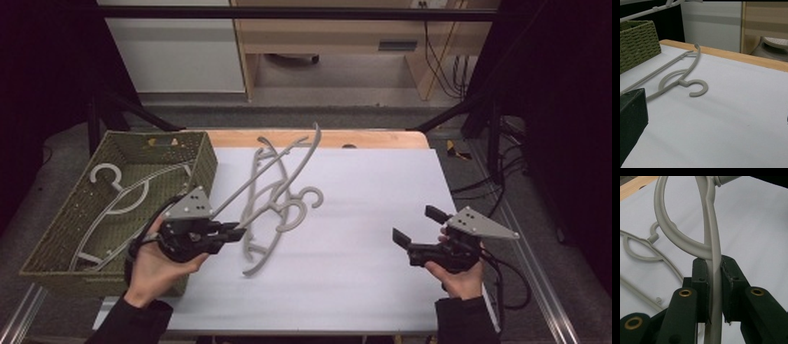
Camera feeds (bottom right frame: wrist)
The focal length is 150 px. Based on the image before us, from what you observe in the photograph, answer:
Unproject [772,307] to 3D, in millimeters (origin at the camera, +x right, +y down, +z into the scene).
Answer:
(27, 19, 62)

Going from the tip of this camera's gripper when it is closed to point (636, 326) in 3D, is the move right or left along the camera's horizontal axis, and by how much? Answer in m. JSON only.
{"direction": "left", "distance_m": 0.029}

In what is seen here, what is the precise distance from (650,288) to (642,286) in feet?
0.056

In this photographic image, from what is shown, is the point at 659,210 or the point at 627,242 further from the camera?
the point at 627,242

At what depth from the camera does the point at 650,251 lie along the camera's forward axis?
33.5 centimetres

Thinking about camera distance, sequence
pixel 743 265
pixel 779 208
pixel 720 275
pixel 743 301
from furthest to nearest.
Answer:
pixel 779 208 → pixel 743 265 → pixel 720 275 → pixel 743 301

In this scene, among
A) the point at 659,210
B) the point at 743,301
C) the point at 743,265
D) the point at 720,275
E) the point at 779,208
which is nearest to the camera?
the point at 743,301

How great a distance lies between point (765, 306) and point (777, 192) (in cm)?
51.7

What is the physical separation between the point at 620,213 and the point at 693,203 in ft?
0.656

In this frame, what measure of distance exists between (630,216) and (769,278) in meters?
0.369

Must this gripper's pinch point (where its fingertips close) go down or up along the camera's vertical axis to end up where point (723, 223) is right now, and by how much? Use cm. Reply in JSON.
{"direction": "up", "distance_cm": 10.3}

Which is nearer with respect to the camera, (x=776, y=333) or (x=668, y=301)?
(x=776, y=333)

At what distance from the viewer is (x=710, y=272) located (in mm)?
97

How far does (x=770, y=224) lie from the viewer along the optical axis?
403mm

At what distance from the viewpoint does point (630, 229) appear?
0.367m

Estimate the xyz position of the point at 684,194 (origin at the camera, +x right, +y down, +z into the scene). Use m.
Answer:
(-0.059, -0.197, 0.455)

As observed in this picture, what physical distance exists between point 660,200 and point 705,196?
3.7 centimetres

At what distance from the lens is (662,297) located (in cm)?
28.1

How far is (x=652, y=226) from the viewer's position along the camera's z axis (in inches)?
14.62

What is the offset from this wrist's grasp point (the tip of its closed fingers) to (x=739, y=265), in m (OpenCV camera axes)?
(0.071, 0.004, 0.216)

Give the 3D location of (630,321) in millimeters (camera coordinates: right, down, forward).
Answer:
(-29, 24, 57)

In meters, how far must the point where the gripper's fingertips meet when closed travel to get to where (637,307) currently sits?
0.213

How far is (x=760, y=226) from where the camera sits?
0.397 m

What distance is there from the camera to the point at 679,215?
0.404 meters

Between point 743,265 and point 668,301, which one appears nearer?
point 668,301

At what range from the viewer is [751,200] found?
17.88 inches

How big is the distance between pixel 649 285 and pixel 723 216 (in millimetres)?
260
